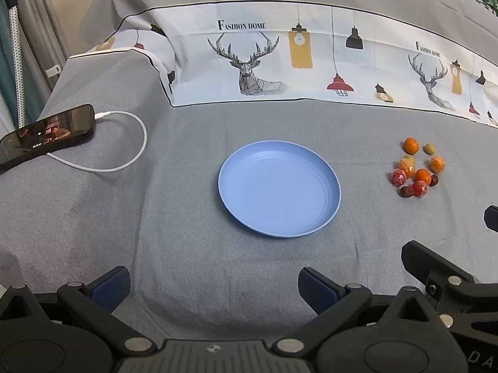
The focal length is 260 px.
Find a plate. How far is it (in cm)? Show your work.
Position in the image: (279, 188)
Opposite edges: (217, 182), (341, 196)
Size in the image = sqrt((341 - 217)**2 + (196 - 182)**2) = 125 px
True size ~ 19.7 cm
Distance = focal length * true size / size in the image = 260 * 19.7 / 125 = 41.0 cm
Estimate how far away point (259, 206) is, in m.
0.394
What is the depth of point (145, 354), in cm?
5.7
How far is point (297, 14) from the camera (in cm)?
51.5
